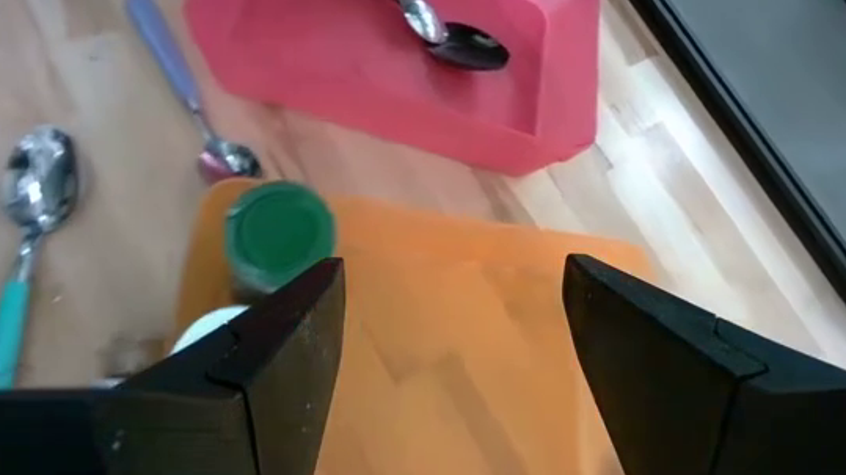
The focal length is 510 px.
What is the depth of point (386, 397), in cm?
29.8
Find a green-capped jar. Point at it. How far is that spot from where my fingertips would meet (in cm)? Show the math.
Where the fingertips would meet: at (468, 284), depth ≈ 10.9 cm
Green-capped jar: at (280, 231), depth ≈ 20.6 cm
Ahead = object depth - fingertip depth = 20.6 - 10.9 = 9.7 cm
Right of the fingertips ≈ -6.7 cm
Down from the fingertips ≈ -0.5 cm
Straight-line distance = √(ahead² + right² + down²) = √(9.7² + (-6.7)² + (-0.5)²) = 11.8 cm
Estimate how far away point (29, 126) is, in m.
0.293
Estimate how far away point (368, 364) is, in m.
0.302
